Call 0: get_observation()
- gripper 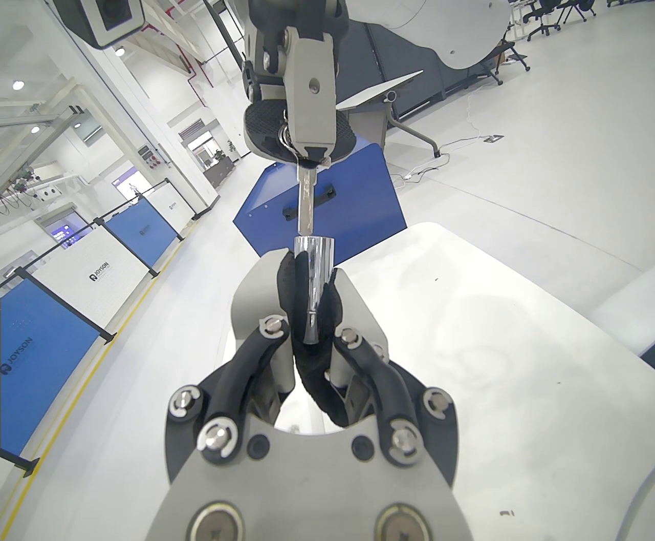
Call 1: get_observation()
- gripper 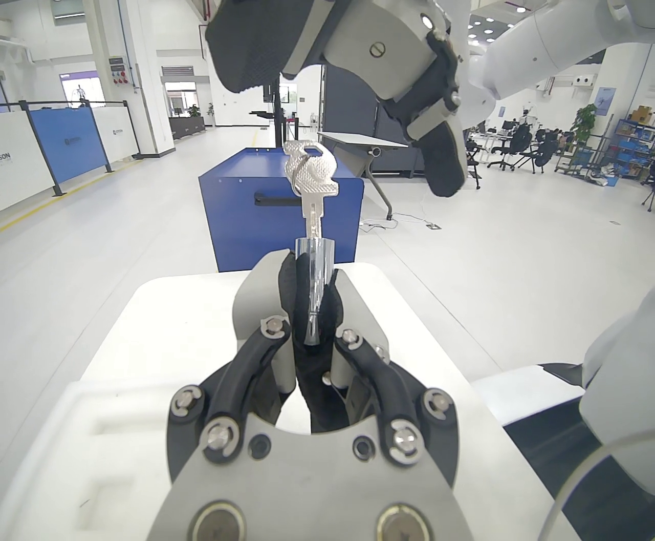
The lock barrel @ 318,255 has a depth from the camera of 11.2 centimeters.
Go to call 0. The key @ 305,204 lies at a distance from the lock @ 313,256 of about 3.1 centimeters.
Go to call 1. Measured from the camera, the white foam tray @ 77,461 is 24.0 centimeters away.
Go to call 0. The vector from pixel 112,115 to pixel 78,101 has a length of 73.5 centimeters.
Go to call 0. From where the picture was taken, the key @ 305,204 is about 12.5 centimeters away.
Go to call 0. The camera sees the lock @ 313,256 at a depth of 11.2 centimeters.
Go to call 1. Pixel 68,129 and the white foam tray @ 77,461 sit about 510.5 centimeters from each other.
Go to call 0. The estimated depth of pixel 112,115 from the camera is 422.7 centimeters.
